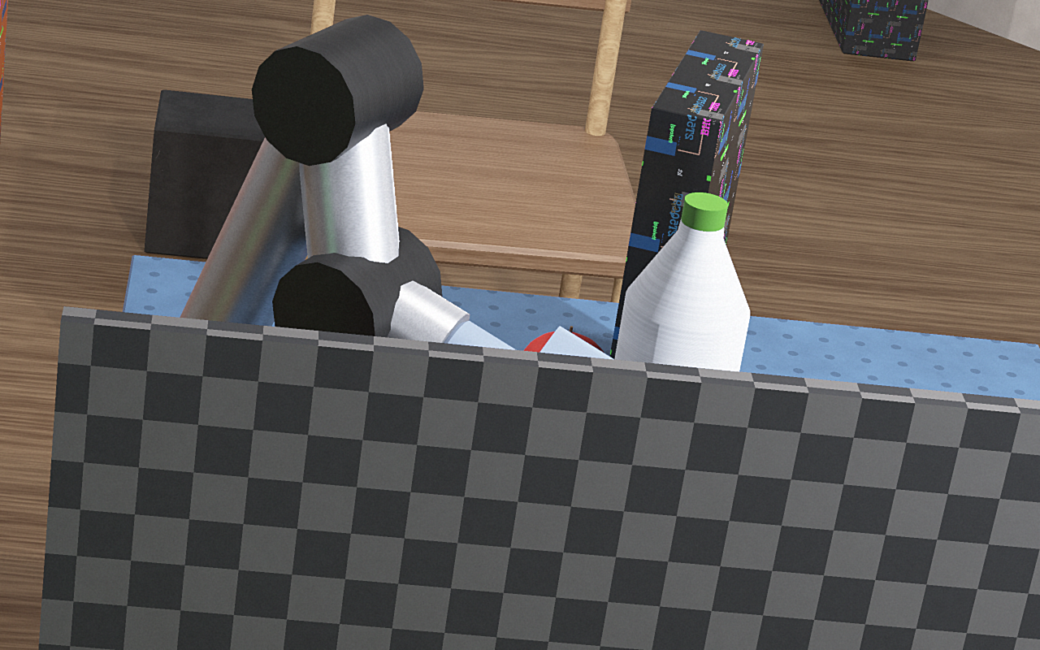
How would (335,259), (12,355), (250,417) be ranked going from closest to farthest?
(250,417), (335,259), (12,355)

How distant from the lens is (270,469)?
1.66 meters

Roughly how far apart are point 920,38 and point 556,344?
373.6 cm

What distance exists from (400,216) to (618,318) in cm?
124.6

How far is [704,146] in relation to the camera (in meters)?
2.00

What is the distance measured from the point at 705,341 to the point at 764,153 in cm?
306.9

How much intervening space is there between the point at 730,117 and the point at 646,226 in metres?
0.10

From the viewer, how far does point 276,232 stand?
6.043 feet

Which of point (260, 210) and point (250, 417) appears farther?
point (260, 210)

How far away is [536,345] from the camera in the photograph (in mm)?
2177

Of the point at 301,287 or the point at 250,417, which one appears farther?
the point at 301,287

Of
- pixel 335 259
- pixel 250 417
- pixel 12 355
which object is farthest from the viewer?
pixel 12 355

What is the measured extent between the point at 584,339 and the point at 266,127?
47.0cm

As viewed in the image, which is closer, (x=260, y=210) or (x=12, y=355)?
(x=260, y=210)

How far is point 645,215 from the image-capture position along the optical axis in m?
2.04

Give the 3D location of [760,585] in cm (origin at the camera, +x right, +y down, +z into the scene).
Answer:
(15.2, 16.5, 171.2)

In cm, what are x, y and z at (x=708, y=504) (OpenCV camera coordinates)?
(11.7, 11.2, 168.3)

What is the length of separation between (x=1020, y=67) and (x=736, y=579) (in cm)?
395.6

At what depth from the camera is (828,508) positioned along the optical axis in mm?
1689

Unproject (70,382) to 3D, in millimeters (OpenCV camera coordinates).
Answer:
(-270, 34, 1621)

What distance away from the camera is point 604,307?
2.41 metres

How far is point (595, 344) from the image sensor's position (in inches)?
86.04

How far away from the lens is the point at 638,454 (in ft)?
5.46
